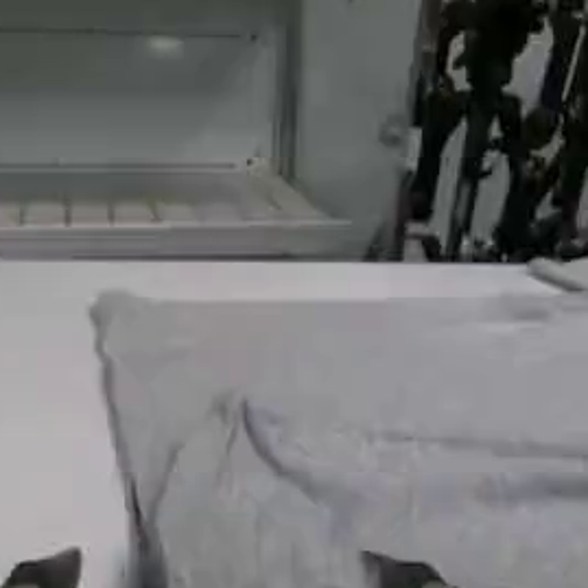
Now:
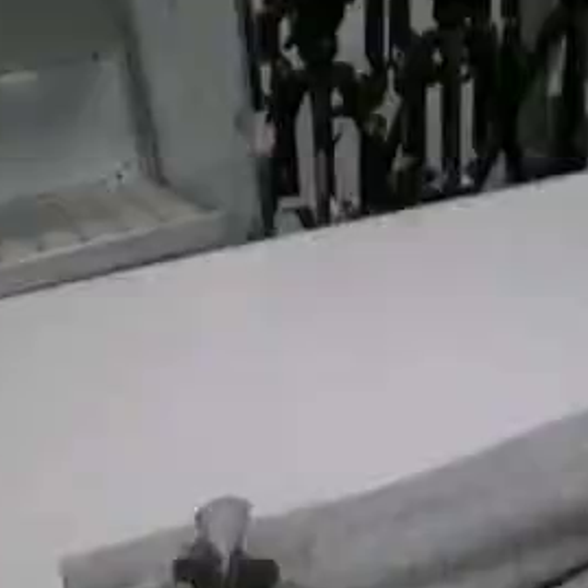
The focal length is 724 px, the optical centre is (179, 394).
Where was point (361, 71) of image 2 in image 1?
[530, 106]
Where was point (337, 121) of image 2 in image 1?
[491, 154]
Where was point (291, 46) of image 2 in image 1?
[460, 67]
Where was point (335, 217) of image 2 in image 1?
[463, 254]
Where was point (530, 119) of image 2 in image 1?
out of view
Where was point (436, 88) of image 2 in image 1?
out of view
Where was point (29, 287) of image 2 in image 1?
[135, 254]
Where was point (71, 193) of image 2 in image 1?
[197, 169]
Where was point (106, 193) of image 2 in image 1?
[232, 177]
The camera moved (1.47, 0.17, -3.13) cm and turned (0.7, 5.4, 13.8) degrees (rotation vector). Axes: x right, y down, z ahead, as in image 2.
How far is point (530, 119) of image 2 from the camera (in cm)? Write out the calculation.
Match in image 1: out of view, so can't triangulate
Estimated depth ≈ 139.8 cm
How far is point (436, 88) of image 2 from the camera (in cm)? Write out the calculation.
Match in image 1: out of view, so can't triangulate
Estimated depth ≈ 122.5 cm
